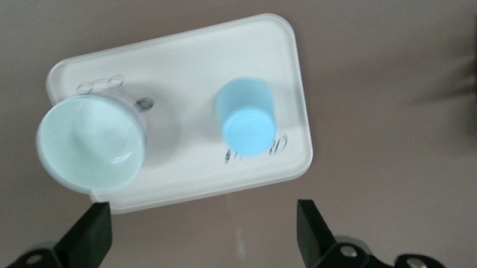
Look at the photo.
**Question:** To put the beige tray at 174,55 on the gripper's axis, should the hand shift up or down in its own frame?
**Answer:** Up.

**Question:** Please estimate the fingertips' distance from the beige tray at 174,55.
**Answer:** 24.5 cm.

